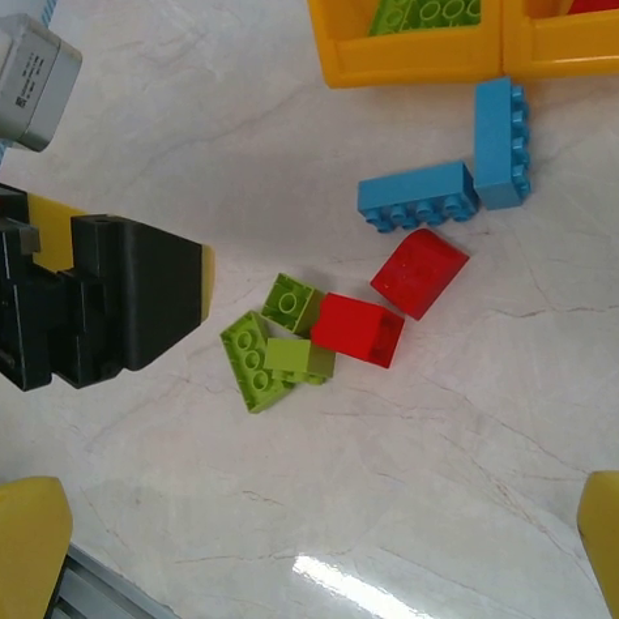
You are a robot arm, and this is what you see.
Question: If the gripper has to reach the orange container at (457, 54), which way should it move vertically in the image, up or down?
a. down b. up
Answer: b

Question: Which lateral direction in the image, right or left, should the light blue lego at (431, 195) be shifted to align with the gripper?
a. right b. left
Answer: b

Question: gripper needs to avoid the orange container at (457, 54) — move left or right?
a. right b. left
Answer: b

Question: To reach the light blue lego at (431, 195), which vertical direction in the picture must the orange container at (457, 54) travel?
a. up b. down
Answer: b

